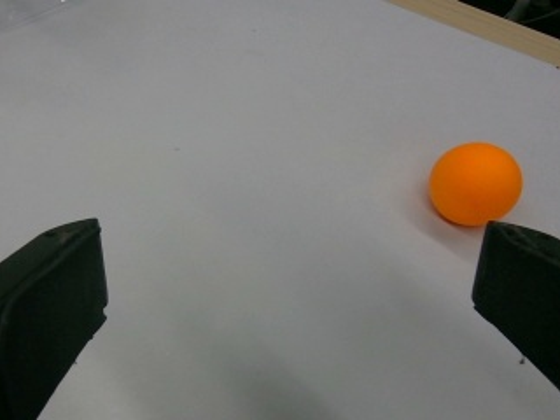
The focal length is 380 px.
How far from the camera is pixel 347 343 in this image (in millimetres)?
160

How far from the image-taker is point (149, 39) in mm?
277

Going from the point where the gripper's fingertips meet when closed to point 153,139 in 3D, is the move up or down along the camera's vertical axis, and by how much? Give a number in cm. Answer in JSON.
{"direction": "up", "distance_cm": 4.8}

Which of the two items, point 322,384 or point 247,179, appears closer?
point 322,384

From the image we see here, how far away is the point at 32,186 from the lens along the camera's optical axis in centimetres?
19.4

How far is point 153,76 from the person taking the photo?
253 millimetres

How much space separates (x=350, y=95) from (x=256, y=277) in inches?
5.65

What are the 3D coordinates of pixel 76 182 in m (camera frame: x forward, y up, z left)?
(0.197, 0.015, 0.109)

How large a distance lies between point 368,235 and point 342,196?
1.01 inches

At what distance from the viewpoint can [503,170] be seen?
17.3cm

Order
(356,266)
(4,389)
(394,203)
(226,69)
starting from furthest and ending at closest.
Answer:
1. (226,69)
2. (394,203)
3. (356,266)
4. (4,389)

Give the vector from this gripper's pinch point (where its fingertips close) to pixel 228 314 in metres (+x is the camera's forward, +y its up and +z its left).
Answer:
(0.050, -0.039, 0.024)

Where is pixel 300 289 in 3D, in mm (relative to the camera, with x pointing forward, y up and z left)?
(172, -36, -9)

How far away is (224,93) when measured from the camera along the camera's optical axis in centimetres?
24.7

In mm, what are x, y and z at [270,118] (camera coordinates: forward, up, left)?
(236, 57, 6)

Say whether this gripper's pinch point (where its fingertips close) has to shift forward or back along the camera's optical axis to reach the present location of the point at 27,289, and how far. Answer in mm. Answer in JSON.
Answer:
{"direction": "back", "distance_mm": 55}

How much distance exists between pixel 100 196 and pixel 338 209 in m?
0.124

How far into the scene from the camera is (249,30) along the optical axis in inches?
11.43

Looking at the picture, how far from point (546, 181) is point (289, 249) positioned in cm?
15.2

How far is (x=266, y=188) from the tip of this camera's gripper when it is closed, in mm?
94

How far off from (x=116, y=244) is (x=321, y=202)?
104 millimetres

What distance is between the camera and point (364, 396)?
149 millimetres

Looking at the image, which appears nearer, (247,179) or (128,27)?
(247,179)

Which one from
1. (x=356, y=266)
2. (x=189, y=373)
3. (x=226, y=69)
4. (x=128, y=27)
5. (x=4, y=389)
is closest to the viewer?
(x=4, y=389)

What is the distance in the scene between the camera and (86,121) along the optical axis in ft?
0.735

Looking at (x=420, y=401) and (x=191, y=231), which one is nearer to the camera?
(x=420, y=401)
